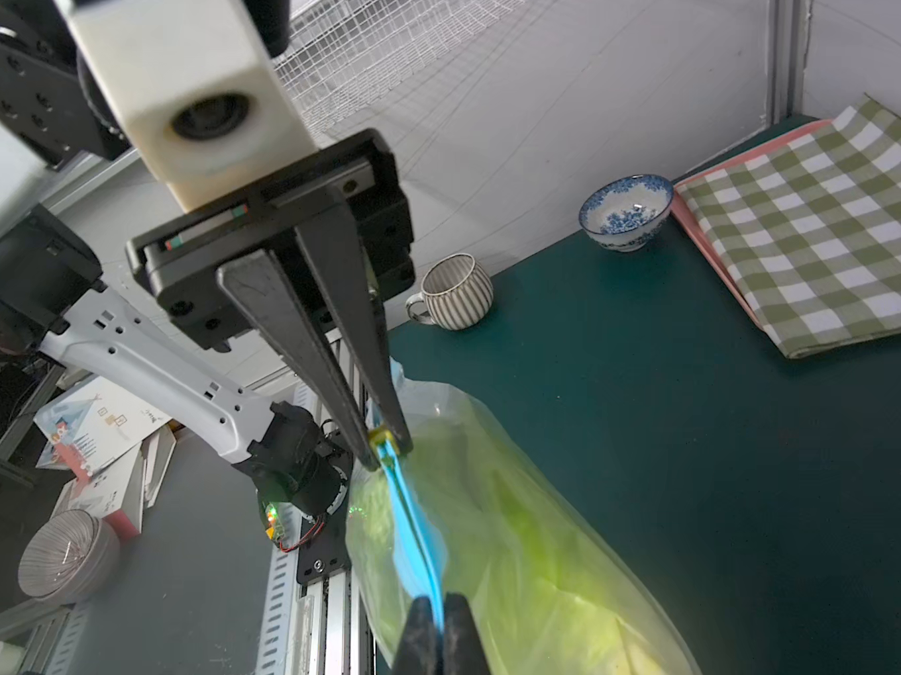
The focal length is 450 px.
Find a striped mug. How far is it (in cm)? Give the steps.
Pixel: (454, 295)
Edge pixels: (433, 323), (478, 264)
Apparent span = sqrt((478 - 433)**2 + (323 - 264)**2) = 74 px
True span ~ 10.4 cm
Distance = focal length * true span / apparent span = 450 * 10.4 / 74 = 63.2 cm
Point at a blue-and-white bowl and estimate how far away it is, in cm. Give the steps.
Pixel: (636, 221)
Edge pixels: (596, 241), (661, 176)
Apparent span = sqrt((661 - 596)**2 + (241 - 176)**2) = 92 px
True span ~ 13.2 cm
Distance = focal length * true span / apparent span = 450 * 13.2 / 92 = 64.6 cm
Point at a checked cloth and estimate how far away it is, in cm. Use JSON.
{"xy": [870, 240], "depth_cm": 47.5}
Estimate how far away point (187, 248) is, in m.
0.15
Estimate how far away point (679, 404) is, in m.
0.46
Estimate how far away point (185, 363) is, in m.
0.42
